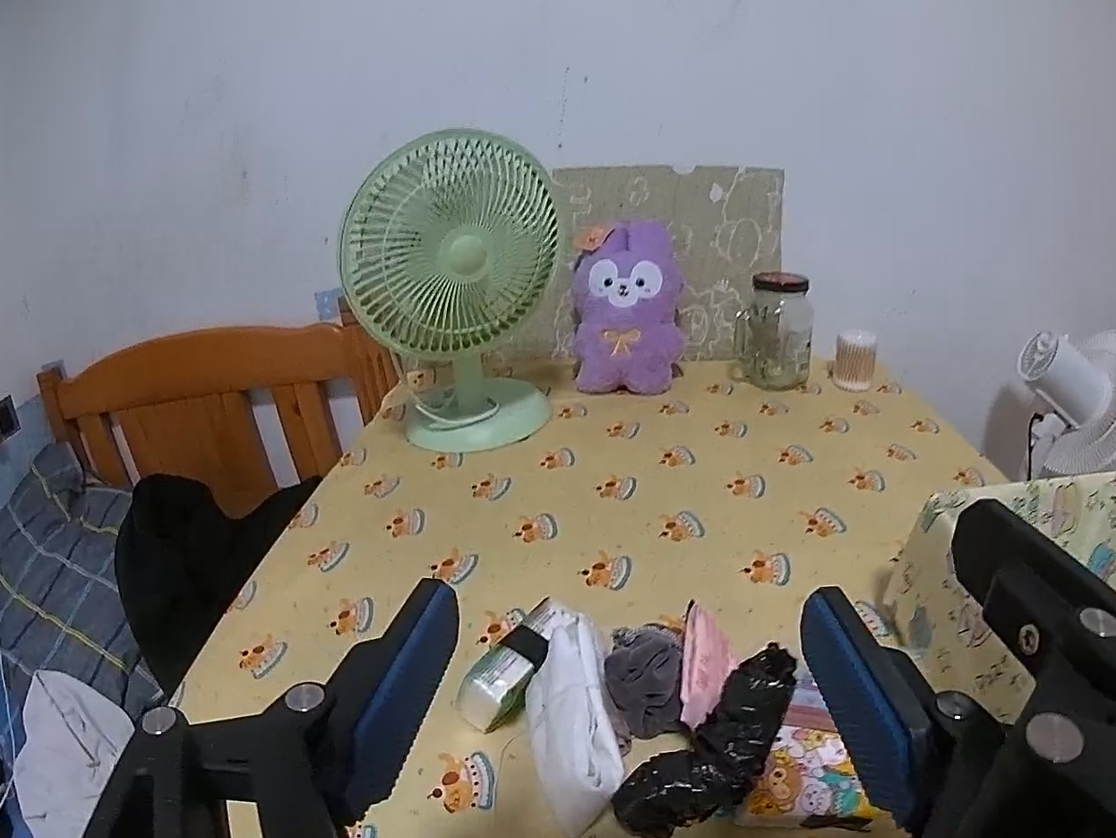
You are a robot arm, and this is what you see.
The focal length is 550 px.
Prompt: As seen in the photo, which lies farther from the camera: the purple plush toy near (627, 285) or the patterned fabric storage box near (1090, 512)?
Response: That would be the purple plush toy.

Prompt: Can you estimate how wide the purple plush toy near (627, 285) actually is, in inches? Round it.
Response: That'd be about 5 in.

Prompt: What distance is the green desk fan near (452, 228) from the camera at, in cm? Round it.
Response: Its depth is about 44 cm.

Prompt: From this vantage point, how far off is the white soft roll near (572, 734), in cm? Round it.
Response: About 21 cm.

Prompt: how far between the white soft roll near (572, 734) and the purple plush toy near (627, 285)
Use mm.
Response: About 552 mm apart.

